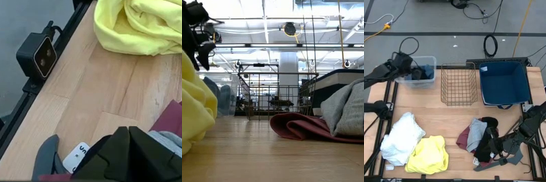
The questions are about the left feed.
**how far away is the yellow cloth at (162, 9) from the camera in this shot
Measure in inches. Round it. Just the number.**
11

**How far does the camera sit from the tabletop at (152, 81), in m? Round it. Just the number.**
0.30

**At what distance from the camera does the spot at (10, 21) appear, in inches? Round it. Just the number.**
67

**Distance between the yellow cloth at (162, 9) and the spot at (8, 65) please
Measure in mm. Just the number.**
1330

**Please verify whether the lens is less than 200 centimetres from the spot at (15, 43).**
yes

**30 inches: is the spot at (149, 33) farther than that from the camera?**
no

